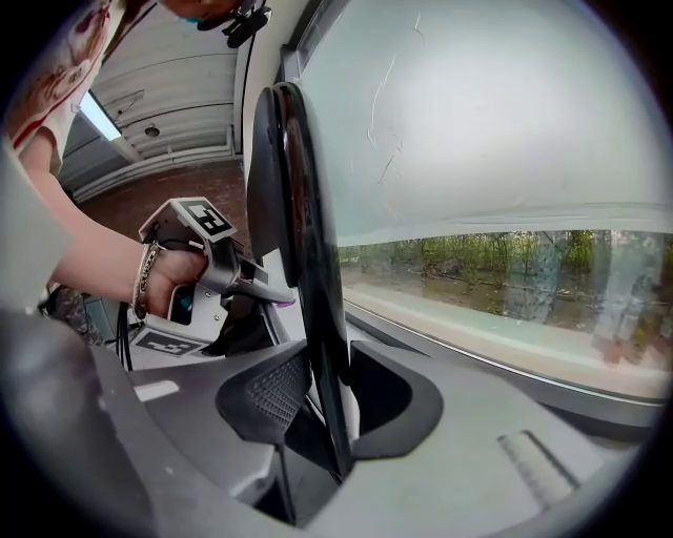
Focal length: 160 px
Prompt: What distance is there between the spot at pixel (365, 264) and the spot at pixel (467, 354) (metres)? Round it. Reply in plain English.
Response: 0.49 metres or so.

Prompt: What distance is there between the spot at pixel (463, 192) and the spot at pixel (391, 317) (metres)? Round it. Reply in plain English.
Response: 0.48 metres or so.

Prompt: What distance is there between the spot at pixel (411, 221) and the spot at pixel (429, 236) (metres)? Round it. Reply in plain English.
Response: 0.07 metres or so.

